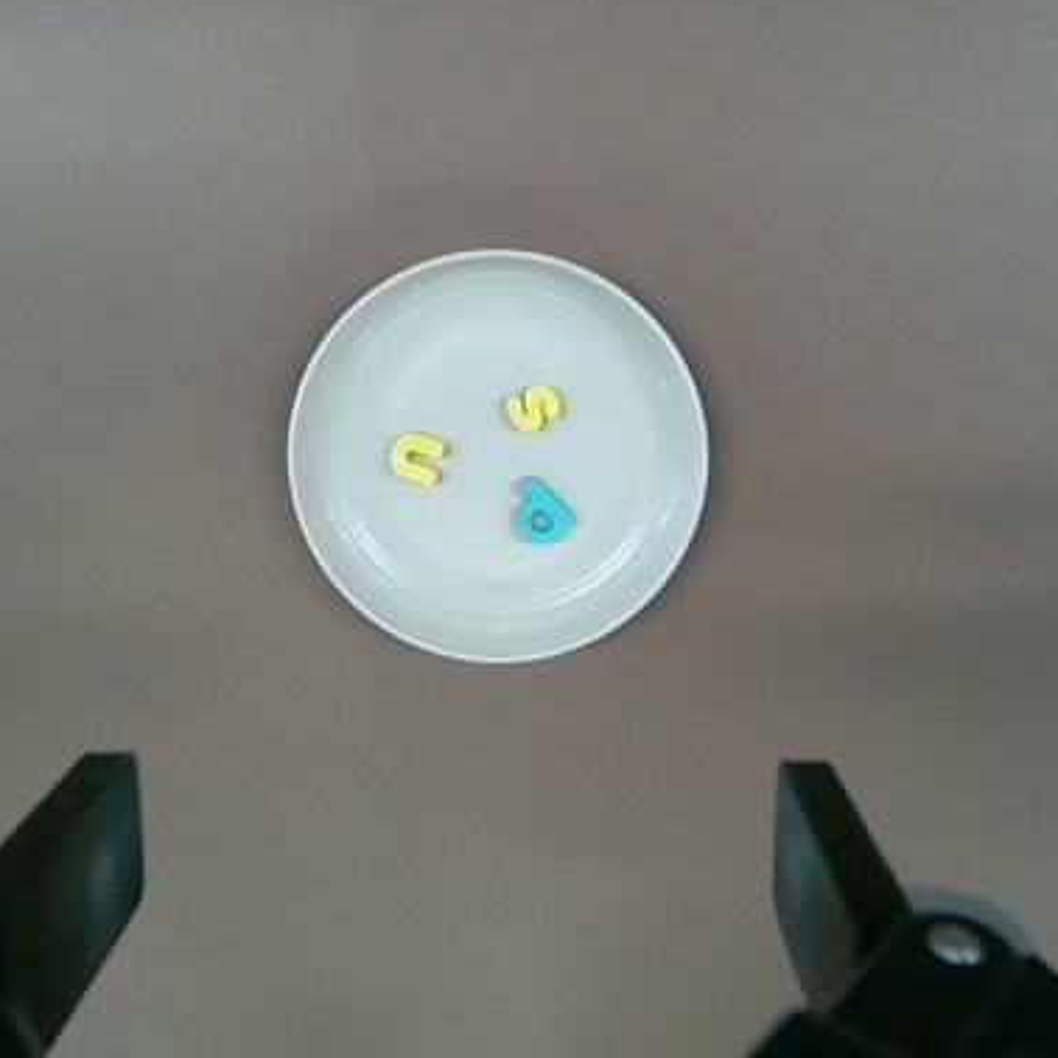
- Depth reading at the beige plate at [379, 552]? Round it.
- Around 53 cm.
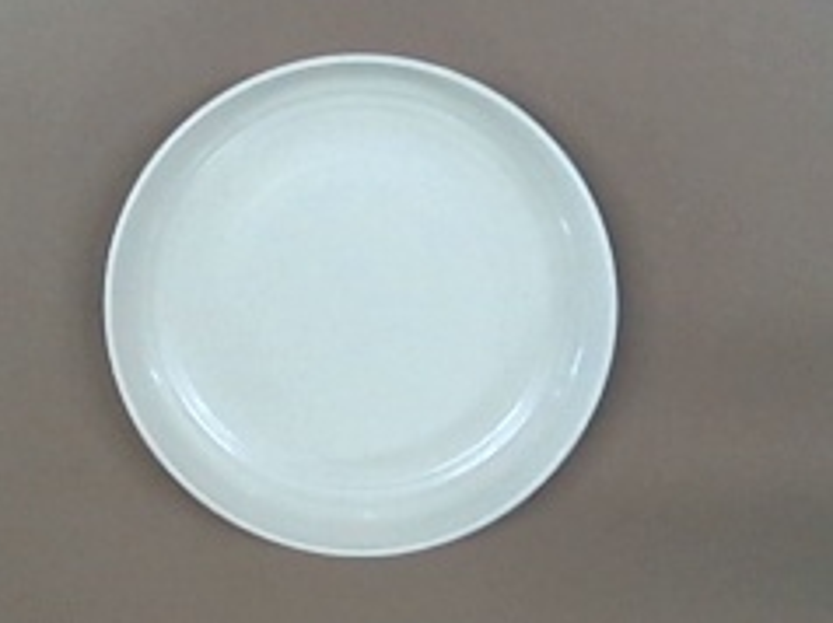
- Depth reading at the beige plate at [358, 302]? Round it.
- Around 54 cm.
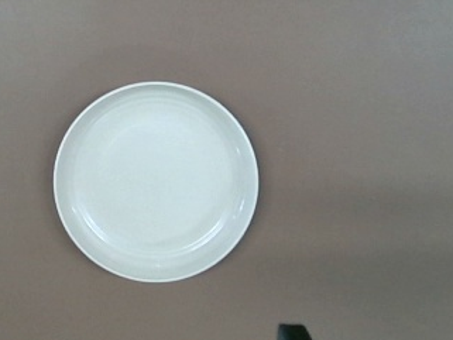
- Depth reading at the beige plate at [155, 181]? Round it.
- Around 55 cm.
